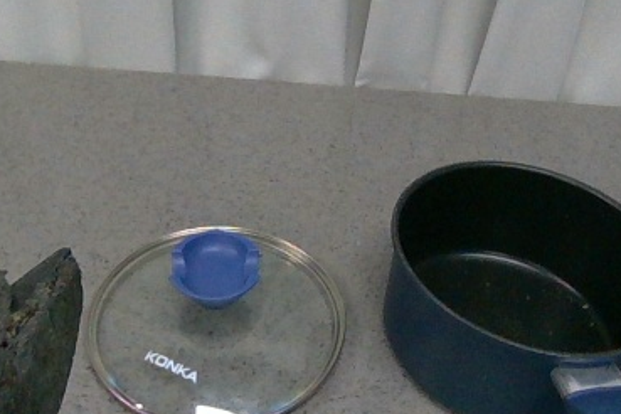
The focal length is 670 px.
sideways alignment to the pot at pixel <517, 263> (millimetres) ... right 160
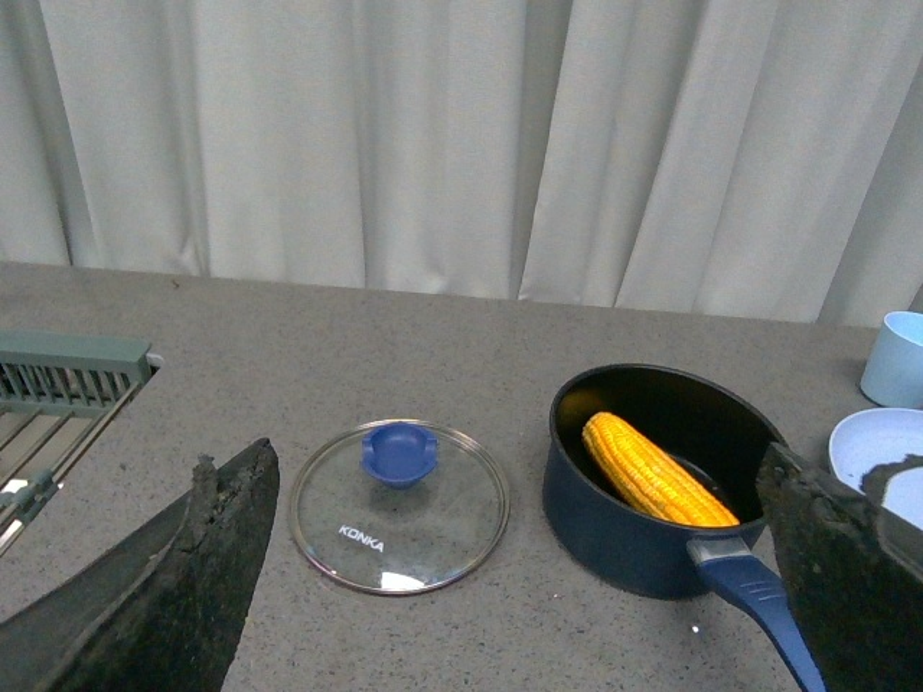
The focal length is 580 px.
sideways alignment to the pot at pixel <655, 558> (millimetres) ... right 114
